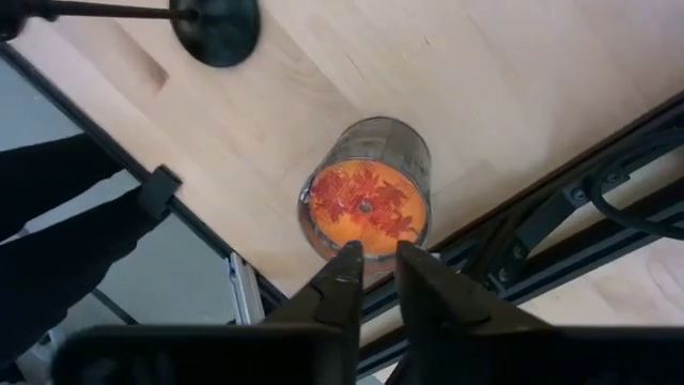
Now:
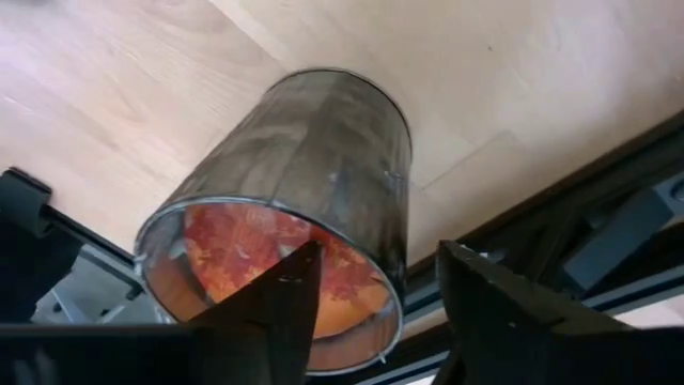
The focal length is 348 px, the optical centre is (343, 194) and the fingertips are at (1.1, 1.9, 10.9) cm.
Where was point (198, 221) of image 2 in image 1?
[320, 183]
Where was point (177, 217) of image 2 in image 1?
[310, 180]
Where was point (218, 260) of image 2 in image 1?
[326, 206]
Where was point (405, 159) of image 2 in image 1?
[428, 167]
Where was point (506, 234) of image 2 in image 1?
[483, 226]
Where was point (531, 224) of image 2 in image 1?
[499, 217]
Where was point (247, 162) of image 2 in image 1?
[364, 147]
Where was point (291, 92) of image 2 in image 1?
[371, 126]
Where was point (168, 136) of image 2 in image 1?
[277, 150]
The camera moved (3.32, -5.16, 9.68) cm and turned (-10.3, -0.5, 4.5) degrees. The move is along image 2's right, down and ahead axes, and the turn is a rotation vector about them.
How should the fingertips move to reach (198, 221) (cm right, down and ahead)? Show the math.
In image 1: (320, 183)
Lens distortion: small
Without the rotation = (320, 183) rotated by (10.3, 0.5, -4.5) degrees = (319, 121)
Shift in x = 319 - 198 = 121 px
Pixels from centre = 319 - 343 = -24 px
Depth = (focal length × move right - pixels from centre × move ahead) / shift = (348 × 3.32 - (-24) × 9.68) / 121 = (1155.36 - (-232.32)) / 121 = 1387.68 / 121 = 11.5 cm
Right of the camera = (x - centre x) × depth / focal length = (198 - 343) × 11.5 / 348 = -4.8 cm
Down from the camera = (y - centre y) × depth / focal length = (221 - 194) × 11.5 / 348 = 0.9 cm
Offset = (right, down, depth) - fingertips = (-4.8, 0.9, 11.5) - (1.1, 1.9, 10.9) = (-5.9, -1.0, 0.6) cm
Is that point where the fingertips would close? no
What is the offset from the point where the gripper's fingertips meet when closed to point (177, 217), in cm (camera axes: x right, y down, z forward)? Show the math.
In image 1: (310, 180)
Lens distortion: small
Without the rotation = (310, 180) rotated by (10.3, 0.5, -4.5) degrees = (309, 119)
Shift in x = 309 - 177 = 132 px
Pixels from centre = 309 - 343 = -34 px
Depth = (focal length × move right - pixels from centre × move ahead) / shift = (348 × 3.32 - (-34) × 9.68) / 132 = (1155.36 - (-329.12)) / 132 = 1484.48 / 132 = 11.2 cm
Right of the camera = (x - centre x) × depth / focal length = (177 - 343) × 11.2 / 348 = -5.3 cm
Down from the camera = (y - centre y) × depth / focal length = (217 - 194) × 11.2 / 348 = 0.7 cm
Offset = (right, down, depth) - fingertips = (-5.3, 0.7, 11.2) - (1.1, 1.9, 10.9) = (-6.4, -1.2, 0.3) cm
Is that point where the fingertips would close? no
